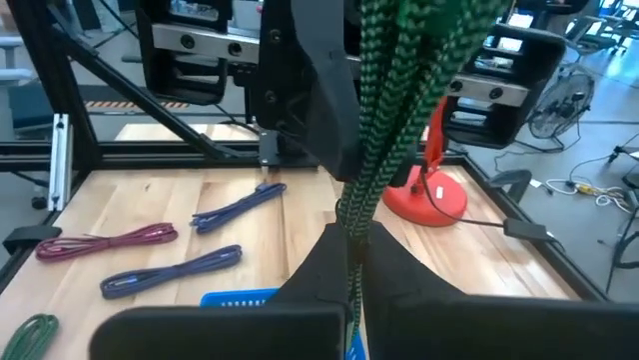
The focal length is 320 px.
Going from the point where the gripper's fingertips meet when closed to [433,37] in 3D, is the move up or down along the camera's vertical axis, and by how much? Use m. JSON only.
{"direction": "up", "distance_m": 0.048}

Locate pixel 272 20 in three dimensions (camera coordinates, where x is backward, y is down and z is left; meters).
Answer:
(-0.124, -0.062, 0.017)

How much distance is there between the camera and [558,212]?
2054 millimetres

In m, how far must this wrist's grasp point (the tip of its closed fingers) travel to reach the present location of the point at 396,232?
0.42

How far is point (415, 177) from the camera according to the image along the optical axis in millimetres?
581

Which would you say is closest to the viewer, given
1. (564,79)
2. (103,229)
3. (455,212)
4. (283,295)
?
(283,295)

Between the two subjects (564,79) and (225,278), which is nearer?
(225,278)

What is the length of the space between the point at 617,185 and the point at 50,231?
322.9cm

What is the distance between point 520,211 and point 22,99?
2.13m

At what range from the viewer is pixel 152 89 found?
15.1 centimetres

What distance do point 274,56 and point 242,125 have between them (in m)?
0.63

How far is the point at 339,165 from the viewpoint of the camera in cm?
8.5

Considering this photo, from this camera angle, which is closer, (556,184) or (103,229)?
(103,229)

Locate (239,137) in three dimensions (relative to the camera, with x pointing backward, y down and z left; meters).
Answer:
(-0.698, -0.097, 0.167)

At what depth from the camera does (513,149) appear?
273.2 centimetres

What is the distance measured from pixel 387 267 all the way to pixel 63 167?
0.60 metres

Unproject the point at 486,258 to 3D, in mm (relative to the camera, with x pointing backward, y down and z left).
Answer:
(-477, 112, -252)

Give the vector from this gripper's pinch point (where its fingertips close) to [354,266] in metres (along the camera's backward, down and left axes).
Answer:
(0.020, 0.004, 0.000)

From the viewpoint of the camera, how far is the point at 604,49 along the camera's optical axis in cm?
444.6

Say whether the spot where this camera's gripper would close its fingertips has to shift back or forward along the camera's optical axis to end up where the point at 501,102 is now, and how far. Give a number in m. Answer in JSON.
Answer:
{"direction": "forward", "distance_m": 0.047}

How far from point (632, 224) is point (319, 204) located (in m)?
2.41

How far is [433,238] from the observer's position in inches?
19.85

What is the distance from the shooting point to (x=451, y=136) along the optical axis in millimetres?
169

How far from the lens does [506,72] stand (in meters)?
0.16

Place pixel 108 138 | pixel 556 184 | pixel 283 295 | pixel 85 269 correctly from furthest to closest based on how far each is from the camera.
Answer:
pixel 556 184, pixel 108 138, pixel 85 269, pixel 283 295

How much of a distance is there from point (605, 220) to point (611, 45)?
12.557 ft

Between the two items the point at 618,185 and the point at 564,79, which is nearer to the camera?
the point at 618,185
